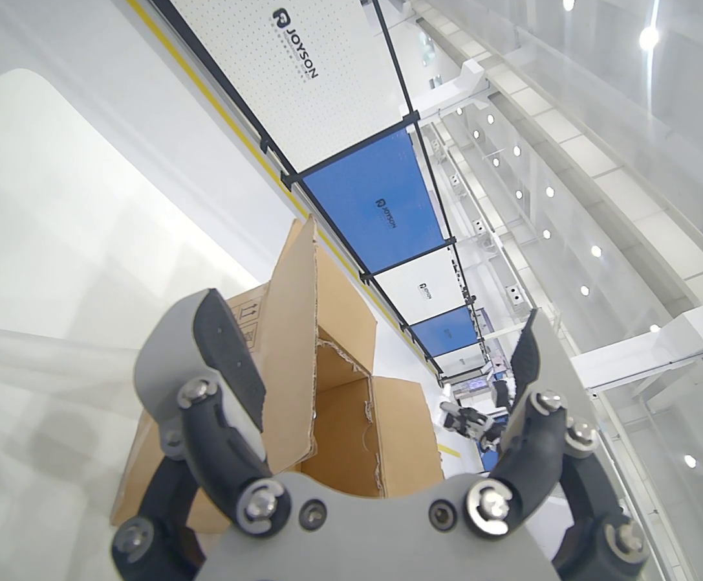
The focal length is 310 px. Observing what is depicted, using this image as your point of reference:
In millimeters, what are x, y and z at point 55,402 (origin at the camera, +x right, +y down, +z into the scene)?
(-277, 105, 292)

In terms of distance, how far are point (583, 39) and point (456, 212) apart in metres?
3.543

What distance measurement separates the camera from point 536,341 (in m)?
0.097

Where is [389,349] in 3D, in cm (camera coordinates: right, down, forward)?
(46.2, 71.3, 370.7)

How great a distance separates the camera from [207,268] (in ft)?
1.792

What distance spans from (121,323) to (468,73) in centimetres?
761.0

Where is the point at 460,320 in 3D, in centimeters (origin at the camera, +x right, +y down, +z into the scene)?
(166.3, 45.1, 456.7)

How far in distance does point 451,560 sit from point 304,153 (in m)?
2.664

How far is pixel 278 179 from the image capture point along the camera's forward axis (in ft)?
8.272

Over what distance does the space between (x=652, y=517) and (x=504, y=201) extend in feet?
21.628

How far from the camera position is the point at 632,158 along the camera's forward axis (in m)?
4.235

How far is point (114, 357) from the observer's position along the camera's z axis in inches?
14.09

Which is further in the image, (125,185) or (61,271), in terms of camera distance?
(125,185)

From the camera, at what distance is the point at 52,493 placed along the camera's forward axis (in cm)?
26.1

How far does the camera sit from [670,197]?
382.8 centimetres

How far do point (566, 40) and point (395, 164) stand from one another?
4.758 meters

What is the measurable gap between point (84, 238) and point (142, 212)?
10.5 centimetres

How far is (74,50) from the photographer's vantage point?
4.064ft

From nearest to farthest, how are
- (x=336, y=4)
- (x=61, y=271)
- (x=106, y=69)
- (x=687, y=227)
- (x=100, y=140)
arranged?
(x=61, y=271)
(x=100, y=140)
(x=106, y=69)
(x=336, y=4)
(x=687, y=227)

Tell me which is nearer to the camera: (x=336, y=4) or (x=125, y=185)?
(x=125, y=185)

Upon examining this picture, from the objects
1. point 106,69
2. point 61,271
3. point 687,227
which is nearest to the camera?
point 61,271

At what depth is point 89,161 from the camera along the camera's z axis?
0.417 meters

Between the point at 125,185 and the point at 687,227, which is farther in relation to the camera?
the point at 687,227
